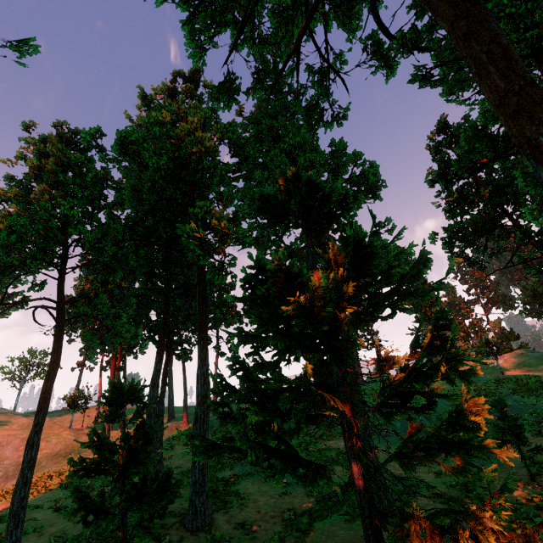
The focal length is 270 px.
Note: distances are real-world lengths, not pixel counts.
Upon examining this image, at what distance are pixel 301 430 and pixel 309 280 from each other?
352 centimetres

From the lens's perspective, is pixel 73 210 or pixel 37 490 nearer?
pixel 73 210

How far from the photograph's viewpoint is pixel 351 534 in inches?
368

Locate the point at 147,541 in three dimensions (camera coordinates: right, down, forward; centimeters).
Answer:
(-463, 1006, 1011)

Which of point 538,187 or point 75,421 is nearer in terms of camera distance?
point 538,187

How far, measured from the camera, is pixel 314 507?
39.3 ft

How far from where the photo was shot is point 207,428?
43.3ft

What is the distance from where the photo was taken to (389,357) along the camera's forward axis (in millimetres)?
4980

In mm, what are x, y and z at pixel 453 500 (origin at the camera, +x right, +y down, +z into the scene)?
(7813, 9817, 11656)

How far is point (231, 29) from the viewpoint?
11.2 m

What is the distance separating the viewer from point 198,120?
784 inches

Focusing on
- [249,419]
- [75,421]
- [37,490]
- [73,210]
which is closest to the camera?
[249,419]

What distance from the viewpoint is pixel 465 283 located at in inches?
2611

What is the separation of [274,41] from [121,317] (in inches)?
647

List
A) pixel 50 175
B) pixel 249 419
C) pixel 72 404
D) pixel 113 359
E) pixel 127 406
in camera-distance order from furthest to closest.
pixel 127 406, pixel 72 404, pixel 113 359, pixel 50 175, pixel 249 419

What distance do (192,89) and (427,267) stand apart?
901 inches

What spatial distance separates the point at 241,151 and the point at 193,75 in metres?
11.9

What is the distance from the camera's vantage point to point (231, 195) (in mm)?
13359

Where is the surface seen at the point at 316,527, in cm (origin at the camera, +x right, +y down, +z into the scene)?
(175, 985, 1045)

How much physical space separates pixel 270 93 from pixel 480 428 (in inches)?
454

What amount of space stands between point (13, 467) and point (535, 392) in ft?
169

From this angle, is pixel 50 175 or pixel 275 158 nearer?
pixel 275 158

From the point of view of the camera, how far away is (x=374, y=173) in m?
14.2
